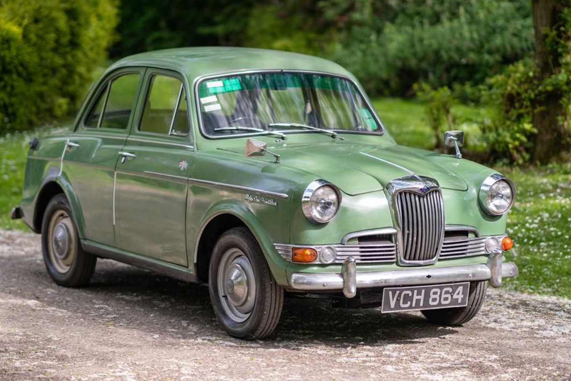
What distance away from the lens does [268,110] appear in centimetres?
737

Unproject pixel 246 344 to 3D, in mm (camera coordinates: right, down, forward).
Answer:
(-244, 967, 6481)

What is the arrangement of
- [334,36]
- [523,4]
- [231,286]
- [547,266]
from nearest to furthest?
1. [231,286]
2. [547,266]
3. [523,4]
4. [334,36]

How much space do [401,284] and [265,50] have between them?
2.74m

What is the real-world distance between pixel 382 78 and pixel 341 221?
16688 millimetres

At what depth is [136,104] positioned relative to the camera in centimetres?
785

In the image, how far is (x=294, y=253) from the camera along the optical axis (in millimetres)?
6124

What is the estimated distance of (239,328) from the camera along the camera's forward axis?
659 centimetres

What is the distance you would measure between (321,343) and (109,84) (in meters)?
3.06

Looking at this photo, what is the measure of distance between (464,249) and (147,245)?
228 cm

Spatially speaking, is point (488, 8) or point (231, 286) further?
point (488, 8)

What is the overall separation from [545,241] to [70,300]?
463 cm

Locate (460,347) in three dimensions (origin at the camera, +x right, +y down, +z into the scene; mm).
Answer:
(1104, 987, 6527)

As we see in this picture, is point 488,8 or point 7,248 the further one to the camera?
point 488,8

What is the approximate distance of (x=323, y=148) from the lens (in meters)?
7.01

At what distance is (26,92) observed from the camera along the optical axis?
19.4 m

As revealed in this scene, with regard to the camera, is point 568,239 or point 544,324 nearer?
point 544,324

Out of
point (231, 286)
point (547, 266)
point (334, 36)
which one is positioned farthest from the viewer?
point (334, 36)

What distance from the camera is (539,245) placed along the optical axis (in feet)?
32.4

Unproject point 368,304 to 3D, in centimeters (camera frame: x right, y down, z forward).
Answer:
(51, 70, 637)

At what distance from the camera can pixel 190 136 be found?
23.5 feet

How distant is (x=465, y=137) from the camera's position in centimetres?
1530

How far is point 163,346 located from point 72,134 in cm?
274
